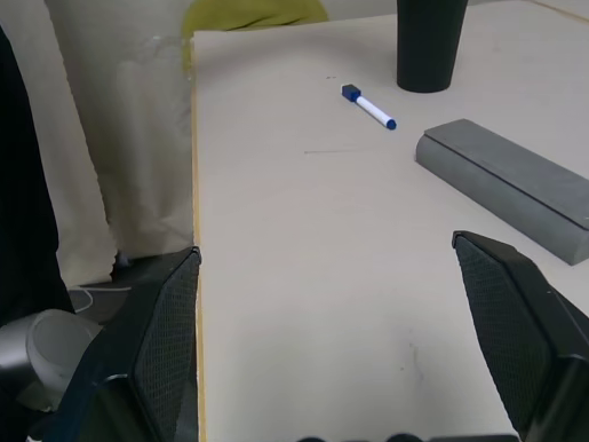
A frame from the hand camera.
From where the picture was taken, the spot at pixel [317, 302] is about 0.267 m away.
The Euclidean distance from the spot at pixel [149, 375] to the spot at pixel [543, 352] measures 0.075 m.
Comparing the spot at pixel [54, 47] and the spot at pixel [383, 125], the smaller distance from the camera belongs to the spot at pixel [383, 125].
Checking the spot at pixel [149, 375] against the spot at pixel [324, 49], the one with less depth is the spot at pixel [149, 375].
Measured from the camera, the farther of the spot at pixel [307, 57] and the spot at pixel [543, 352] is the spot at pixel [307, 57].
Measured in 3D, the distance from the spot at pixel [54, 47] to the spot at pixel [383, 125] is 0.840 m.
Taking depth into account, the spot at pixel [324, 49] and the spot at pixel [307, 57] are 0.039 m apart.
